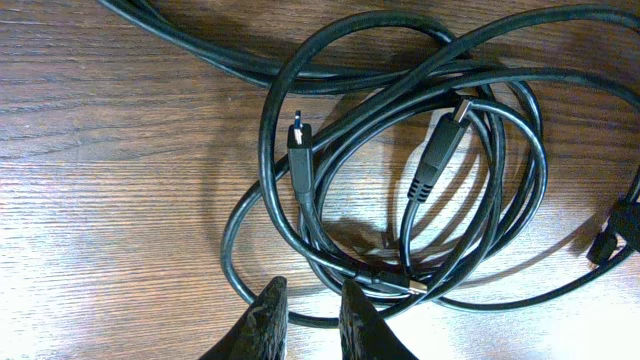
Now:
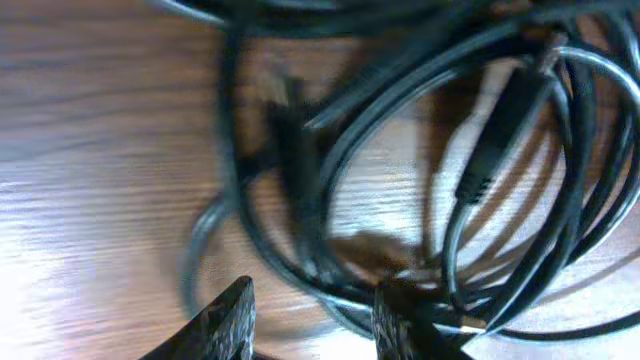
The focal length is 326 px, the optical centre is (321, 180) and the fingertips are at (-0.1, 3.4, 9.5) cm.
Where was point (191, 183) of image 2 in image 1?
[231, 178]
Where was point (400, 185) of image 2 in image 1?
[371, 187]
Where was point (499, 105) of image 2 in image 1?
[432, 139]
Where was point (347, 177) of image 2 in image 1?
[333, 180]
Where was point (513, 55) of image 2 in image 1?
[446, 106]
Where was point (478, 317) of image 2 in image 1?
[423, 283]
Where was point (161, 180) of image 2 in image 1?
[213, 176]
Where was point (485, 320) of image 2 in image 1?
[427, 286]
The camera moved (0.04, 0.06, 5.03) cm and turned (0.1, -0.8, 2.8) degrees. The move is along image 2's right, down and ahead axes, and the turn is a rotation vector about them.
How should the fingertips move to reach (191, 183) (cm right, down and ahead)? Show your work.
In image 1: (231, 178)
Lens distortion: small
Corrected for the turn = (231, 178) rotated by (-0.1, 0.8, -2.8) degrees = (236, 183)
Shift in x = 236 - 191 = 45 px
Pixels from centre = 236 - 321 = -85 px
Depth = (focal length * move right - pixels from centre * move ahead) / shift = (326 * 0.04 - (-85) * 5.03) / 45 = (13.04 - (-427.55)) / 45 = 440.59 / 45 = 9.8 cm
Right of the camera = (x - centre x) * depth / focal length = (191 - 321) * 9.8 / 326 = -3.9 cm
Down from the camera = (y - centre y) * depth / focal length = (183 - 180) * 9.8 / 326 = 0.1 cm
From the fingertips = (right, down, depth) - fingertips = (-3.9, 0.1, 9.8) - (-0.1, 3.4, 9.5) = (-3.8, -3.3, 0.3) cm
Is that point where the fingertips would close? no
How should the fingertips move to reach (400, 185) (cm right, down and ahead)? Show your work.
In image 1: (371, 187)
Lens distortion: small
Corrected for the turn = (371, 187) rotated by (-0.1, 0.8, -2.8) degrees = (376, 185)
Shift in x = 376 - 400 = -24 px
Pixels from centre = 376 - 321 = 55 px
Depth = (focal length * move right - pixels from centre * move ahead) / shift = (326 * 0.04 - 55 * 5.03) / (-24) = (13.04 - 276.65) / (-24) = -263.61 / (-24) = 11.0 cm
Right of the camera = (x - centre x) * depth / focal length = (400 - 321) * 11.0 / 326 = 2.7 cm
Down from the camera = (y - centre y) * depth / focal length = (185 - 180) * 11.0 / 326 = 0.2 cm
From the fingertips = (right, down, depth) - fingertips = (2.7, 0.2, 11.0) - (-0.1, 3.4, 9.5) = (2.8, -3.2, 1.5) cm
Is that point where the fingertips would close? no
